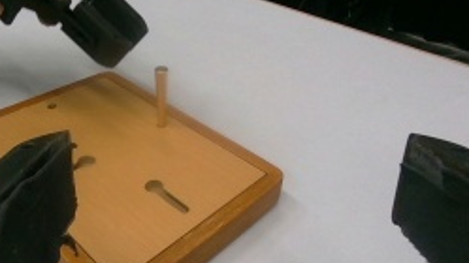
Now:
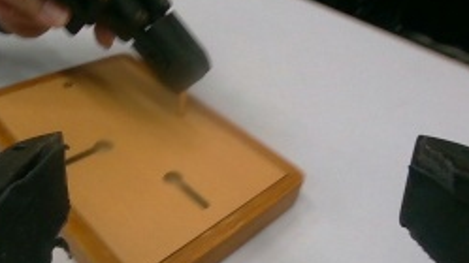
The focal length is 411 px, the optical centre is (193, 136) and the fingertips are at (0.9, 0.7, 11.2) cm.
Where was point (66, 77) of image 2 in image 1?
[51, 99]
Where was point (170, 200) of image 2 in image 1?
[151, 206]
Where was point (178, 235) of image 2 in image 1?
[159, 240]
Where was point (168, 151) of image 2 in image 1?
[149, 161]
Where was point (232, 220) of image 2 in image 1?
[213, 221]
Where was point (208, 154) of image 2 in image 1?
[188, 161]
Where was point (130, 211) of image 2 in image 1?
[112, 220]
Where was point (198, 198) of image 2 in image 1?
[179, 203]
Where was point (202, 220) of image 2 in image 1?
[183, 223]
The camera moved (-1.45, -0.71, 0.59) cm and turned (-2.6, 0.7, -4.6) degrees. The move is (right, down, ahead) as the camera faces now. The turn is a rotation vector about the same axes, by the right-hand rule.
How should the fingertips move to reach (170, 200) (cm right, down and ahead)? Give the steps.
Same point in image 1: (151, 206)
Lens distortion: small
Without the rotation = (151, 206) rotated by (2.6, -0.7, 4.6) degrees = (142, 183)
Disparity in x = 142 − 170 = -28 px
Pixels from centre = 142 − 193 = -51 px
Depth = (focal length × move right − pixels from centre × move ahead) ÷ disparity = (411 × (-1.45) − (-51) × 0.59) ÷ (-28) = (-595.95 − (-30.09)) ÷ (-28) = -565.86 ÷ (-28) = 20.2 cm
Right of the camera = (x − centre x) × depth ÷ focal length = (170 − 193) × 20.2 ÷ 411 = -1.1 cm
Down from the camera = (y − centre y) × depth ÷ focal length = (200 − 136) × 20.2 ÷ 411 = 3.1 cm
From the fingertips = (right, down, depth) − fingertips = (-1.1, 3.1, 20.2) − (0.9, 0.7, 11.2) = (-2.0, 2.4, 9.0) cm
Between the fingers? no
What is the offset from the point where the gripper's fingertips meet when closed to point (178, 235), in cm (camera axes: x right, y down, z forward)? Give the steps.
Same point in image 1: (159, 240)
Lens distortion: small
Without the rotation = (159, 240) rotated by (2.6, -0.7, 4.6) degrees = (147, 217)
Disparity in x = 147 − 178 = -31 px
Pixels from centre = 147 − 193 = -46 px
Depth = (focal length × move right − pixels from centre × move ahead) ÷ disparity = (411 × (-1.45) − (-46) × 0.59) ÷ (-31) = (-595.95 − (-27.14)) ÷ (-31) = -568.81 ÷ (-31) = 18.3 cm
Right of the camera = (x − centre x) × depth ÷ focal length = (178 − 193) × 18.3 ÷ 411 = -0.7 cm
Down from the camera = (y − centre y) × depth ÷ focal length = (235 − 136) × 18.3 ÷ 411 = 4.4 cm
From the fingertips = (right, down, depth) − fingertips = (-0.7, 4.4, 18.3) − (0.9, 0.7, 11.2) = (-1.6, 3.7, 7.1) cm
Between the fingers? no
